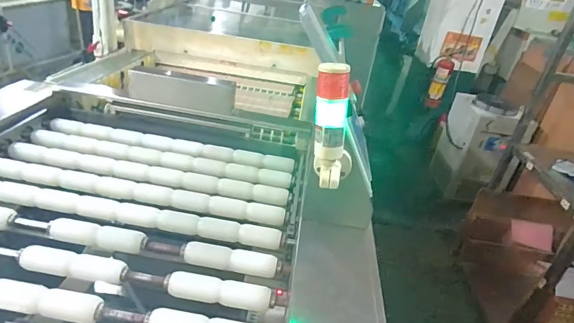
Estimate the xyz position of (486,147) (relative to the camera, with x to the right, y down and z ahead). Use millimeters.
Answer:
(1238, -90, 2357)

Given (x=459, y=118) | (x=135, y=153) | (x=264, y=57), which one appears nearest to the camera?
(x=135, y=153)

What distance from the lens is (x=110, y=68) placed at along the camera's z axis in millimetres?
1395

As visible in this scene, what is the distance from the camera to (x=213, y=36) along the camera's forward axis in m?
1.57

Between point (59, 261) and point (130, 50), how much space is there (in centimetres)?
115.6

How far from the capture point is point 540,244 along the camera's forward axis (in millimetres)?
1914

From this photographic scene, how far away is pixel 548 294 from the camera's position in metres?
1.39

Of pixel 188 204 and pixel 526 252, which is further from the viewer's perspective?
pixel 526 252

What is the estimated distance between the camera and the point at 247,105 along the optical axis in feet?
4.50

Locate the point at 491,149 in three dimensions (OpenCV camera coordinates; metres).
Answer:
(1.265, -0.072, 2.350)

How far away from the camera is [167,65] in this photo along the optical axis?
1.69 meters

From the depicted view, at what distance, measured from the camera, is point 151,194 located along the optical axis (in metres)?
0.91

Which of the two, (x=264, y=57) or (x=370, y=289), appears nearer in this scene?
(x=370, y=289)

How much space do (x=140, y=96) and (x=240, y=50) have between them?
2.085 ft

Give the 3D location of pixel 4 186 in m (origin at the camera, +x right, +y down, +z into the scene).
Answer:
(-0.604, 0.054, 0.810)

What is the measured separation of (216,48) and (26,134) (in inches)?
31.67

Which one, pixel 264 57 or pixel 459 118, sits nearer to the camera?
pixel 264 57

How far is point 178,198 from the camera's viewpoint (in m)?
0.89

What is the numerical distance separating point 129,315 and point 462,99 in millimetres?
2445

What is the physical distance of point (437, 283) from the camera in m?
1.98

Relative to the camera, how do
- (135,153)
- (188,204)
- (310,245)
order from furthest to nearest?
(135,153) → (188,204) → (310,245)

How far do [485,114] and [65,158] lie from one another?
225.3cm

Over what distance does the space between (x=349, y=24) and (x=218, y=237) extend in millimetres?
2168
